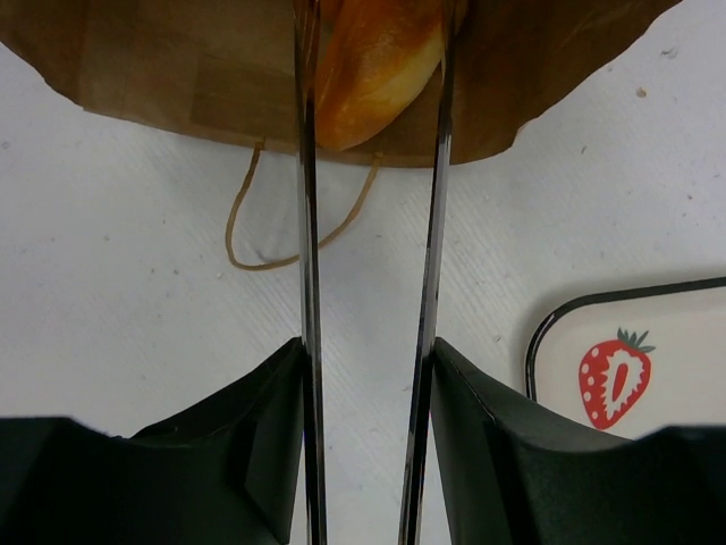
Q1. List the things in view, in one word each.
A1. bread, bag, handle, tray, gripper, crumbs

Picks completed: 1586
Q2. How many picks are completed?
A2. 1586 picks are completed.

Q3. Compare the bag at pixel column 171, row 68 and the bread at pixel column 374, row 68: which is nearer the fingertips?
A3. bread

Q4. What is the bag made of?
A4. Brown paper

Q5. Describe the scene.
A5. A gripper with two long, thin metal fingers reaches over a pale, crumb-speckled surface toward a golden-brown piece of bread on a brown paper bag. A string handle loops out from the bag's edge. At the lower right is part of a white tray or plate with a dark rim and a red strawberry picture.

